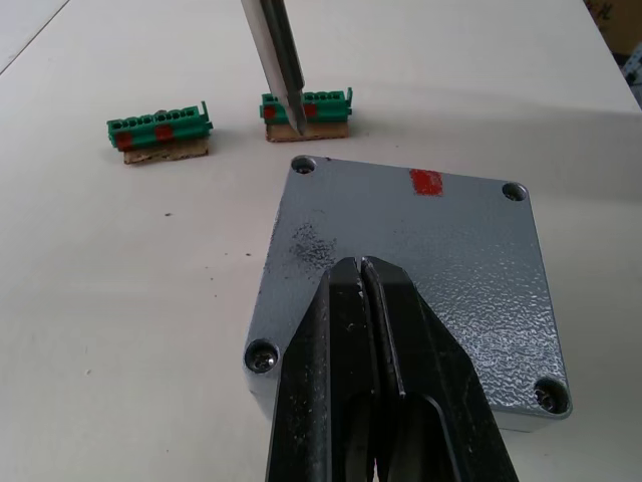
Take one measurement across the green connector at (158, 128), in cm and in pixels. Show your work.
True size ≈ 4.8 cm
Opposite edges: (110, 138), (208, 118)
Apparent size = √((208 − 110)² + (138 − 118)²) = 100 px
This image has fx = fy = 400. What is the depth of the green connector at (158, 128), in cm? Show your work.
Depth = focal length × true size / apparent size = 400 × 4.8 / 100 = 19.2 cm
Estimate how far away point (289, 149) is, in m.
0.212
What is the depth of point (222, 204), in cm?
18.9
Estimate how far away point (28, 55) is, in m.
0.245
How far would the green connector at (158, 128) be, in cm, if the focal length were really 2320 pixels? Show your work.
Depth = focal length × true size / apparent size = 2320 × 4.8 / 100 = 111.4 cm
